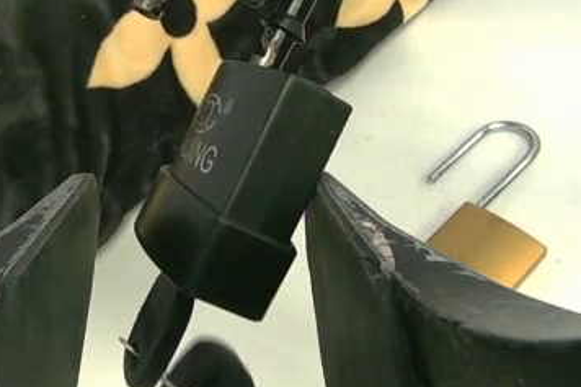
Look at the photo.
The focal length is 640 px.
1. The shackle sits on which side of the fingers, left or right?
right
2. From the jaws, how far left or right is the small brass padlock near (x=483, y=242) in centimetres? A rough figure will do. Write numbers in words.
seventeen centimetres to the right
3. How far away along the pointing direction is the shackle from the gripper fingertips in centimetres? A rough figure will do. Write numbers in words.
nineteen centimetres
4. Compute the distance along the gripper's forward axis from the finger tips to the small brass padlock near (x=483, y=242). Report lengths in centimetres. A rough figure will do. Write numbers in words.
ten centimetres
